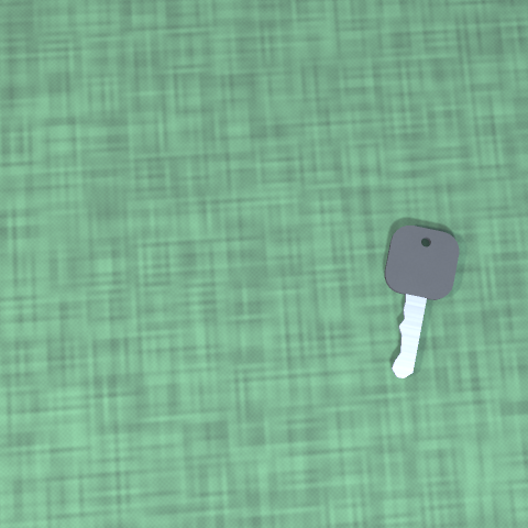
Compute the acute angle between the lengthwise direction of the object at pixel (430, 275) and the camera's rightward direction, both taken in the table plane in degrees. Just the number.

78

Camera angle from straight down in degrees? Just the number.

8

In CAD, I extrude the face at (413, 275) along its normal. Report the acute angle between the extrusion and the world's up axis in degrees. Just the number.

0

